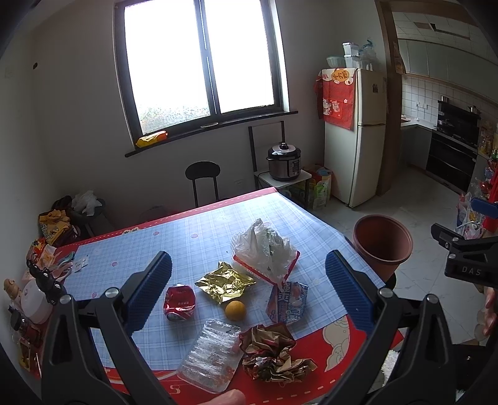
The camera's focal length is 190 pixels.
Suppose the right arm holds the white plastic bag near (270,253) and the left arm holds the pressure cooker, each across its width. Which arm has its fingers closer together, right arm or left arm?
right arm
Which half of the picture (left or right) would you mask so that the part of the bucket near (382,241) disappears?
right
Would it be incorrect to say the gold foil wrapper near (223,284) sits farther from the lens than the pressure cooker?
yes
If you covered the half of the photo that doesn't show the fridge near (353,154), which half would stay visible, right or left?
right
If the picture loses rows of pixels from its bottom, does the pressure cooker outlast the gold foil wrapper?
yes
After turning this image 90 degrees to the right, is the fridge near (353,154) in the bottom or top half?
bottom
